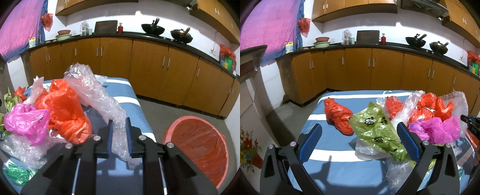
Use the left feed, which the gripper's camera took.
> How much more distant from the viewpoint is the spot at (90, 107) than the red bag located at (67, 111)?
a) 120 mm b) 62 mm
a) 120 mm
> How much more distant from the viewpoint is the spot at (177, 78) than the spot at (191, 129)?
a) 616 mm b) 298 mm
a) 616 mm
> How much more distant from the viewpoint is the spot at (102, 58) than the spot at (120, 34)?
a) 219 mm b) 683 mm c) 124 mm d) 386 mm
a) 219 mm
